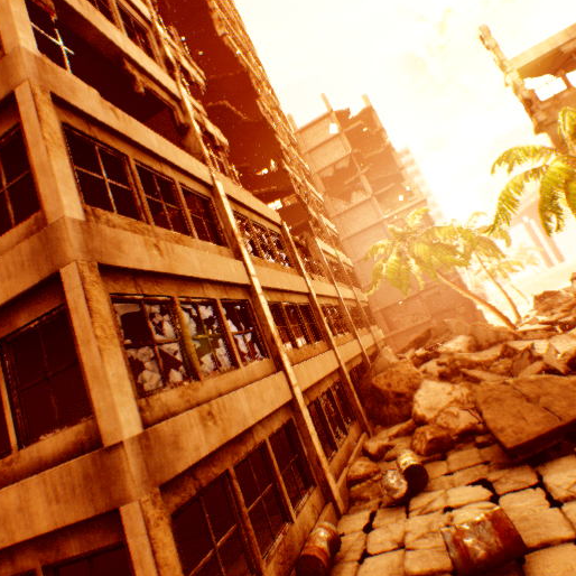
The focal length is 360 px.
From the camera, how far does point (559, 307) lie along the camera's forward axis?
22.2 m

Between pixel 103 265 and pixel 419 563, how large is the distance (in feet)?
20.9

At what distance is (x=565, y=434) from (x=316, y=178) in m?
40.4

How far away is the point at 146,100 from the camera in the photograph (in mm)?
10465

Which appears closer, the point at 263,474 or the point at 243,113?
the point at 263,474

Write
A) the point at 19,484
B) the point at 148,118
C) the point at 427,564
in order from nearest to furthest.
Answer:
1. the point at 19,484
2. the point at 427,564
3. the point at 148,118

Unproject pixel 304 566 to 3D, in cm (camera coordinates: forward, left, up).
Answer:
(609, -29, -455)

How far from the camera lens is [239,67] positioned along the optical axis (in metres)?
28.9

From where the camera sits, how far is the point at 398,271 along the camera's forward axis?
87.9 ft

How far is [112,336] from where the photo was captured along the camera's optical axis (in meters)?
4.83

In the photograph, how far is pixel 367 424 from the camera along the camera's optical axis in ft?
43.0

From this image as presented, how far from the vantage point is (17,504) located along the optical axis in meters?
4.91

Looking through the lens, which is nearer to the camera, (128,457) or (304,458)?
(128,457)

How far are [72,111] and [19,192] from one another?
9.59 feet

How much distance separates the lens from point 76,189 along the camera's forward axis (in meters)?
5.34

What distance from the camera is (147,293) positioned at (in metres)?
5.95

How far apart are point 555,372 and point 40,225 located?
445 inches

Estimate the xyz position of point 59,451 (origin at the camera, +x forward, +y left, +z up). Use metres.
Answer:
(4.89, 2.91, -2.08)

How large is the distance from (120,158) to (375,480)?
9594 millimetres

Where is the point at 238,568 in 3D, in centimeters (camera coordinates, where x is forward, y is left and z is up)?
(713, 92, -531)

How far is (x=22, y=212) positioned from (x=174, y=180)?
361 centimetres

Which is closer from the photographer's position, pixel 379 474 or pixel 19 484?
pixel 19 484

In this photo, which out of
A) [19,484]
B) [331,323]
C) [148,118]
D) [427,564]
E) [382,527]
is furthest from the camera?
[331,323]
